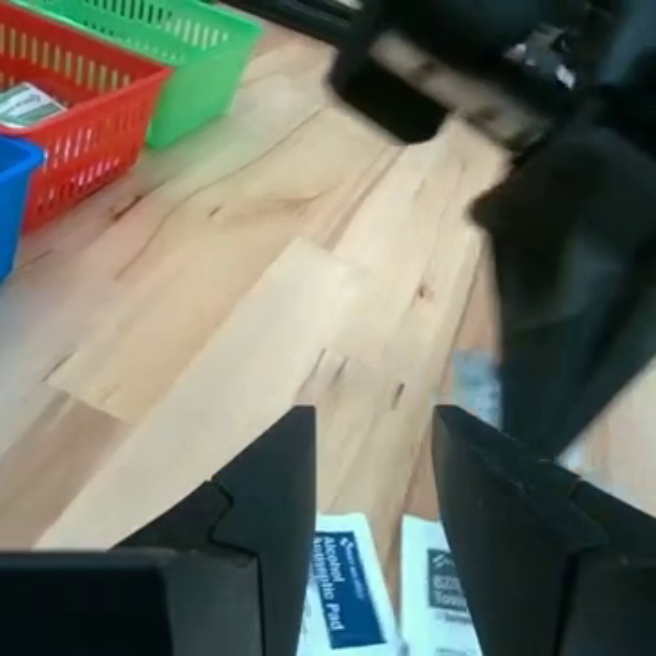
Once the photo is flipped left to right, which side of the frame holds the small white packet at [436, 616], right or left?
Answer: left
Suppose two copies of the small white packet at [436, 616] slid sideways at the same speed in opposite directions. Which way, left or right, is the one that exits the photo last going?
Answer: left
